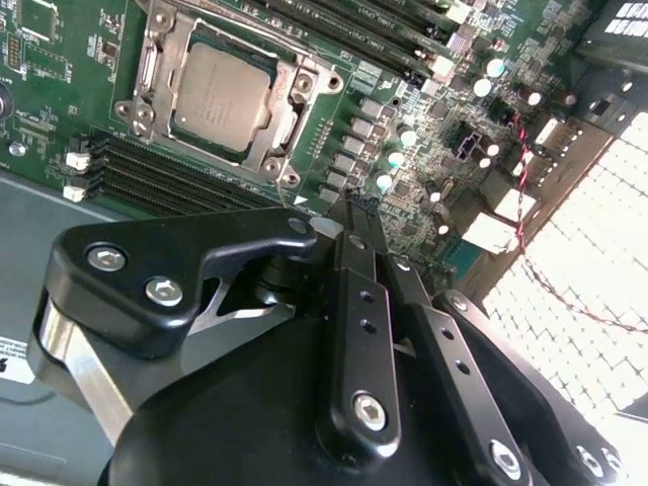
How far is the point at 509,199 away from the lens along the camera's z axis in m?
0.20

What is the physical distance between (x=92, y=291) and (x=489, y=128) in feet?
0.64

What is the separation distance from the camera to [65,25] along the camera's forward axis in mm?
187

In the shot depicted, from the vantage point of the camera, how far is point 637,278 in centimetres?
13.8

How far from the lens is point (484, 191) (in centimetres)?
21.3

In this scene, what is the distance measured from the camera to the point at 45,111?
0.21 meters

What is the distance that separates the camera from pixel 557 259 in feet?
0.58

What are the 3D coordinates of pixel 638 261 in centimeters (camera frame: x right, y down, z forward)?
(11.2, 0.7, 14.0)

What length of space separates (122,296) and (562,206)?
0.617 feet

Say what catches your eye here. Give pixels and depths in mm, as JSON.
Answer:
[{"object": "cpu", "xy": [224, 96], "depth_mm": 193}, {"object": "motherboard", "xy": [56, 112], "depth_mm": 209}]

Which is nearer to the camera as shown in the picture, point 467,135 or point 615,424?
point 615,424

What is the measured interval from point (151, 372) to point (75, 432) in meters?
0.10

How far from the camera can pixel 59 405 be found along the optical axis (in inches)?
5.62

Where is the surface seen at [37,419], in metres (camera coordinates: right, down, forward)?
(-0.098, 0.062, 0.137)

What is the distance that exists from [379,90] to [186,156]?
10.8 centimetres

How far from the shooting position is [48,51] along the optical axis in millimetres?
194

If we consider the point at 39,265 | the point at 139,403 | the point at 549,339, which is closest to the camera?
the point at 139,403

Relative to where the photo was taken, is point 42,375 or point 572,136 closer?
point 42,375
